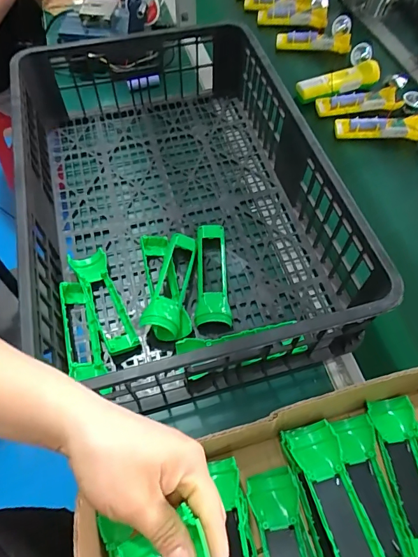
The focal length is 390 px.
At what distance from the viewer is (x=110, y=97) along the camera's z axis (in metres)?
0.774

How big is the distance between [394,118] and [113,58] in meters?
0.534

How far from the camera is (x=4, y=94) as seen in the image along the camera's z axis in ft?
3.682

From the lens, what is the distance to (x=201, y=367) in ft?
1.437

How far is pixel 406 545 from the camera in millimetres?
402

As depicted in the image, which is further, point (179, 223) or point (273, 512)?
point (179, 223)

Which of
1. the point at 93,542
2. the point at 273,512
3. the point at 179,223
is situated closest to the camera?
the point at 93,542

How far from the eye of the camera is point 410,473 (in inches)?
17.39

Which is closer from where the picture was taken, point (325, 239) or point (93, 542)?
point (93, 542)

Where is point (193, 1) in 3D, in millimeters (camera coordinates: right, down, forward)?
(-33, -577, 818)

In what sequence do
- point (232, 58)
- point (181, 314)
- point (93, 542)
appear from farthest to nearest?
point (232, 58), point (181, 314), point (93, 542)

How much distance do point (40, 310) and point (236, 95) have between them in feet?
1.839

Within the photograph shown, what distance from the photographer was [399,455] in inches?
17.70

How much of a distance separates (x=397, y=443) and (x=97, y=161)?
619 millimetres

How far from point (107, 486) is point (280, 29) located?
94.2cm

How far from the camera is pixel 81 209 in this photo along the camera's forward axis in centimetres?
64.3

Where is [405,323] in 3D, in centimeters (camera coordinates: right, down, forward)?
(42.6, 9.7, 86.0)

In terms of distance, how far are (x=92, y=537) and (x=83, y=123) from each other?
65.6 cm

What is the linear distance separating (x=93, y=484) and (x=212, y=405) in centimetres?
28.1

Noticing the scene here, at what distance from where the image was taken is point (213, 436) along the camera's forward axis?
0.405 metres

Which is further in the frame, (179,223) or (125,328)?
(179,223)

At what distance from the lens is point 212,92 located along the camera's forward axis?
30.19 inches

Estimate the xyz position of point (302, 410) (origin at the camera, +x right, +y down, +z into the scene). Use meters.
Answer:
(0.102, 0.145, 0.435)
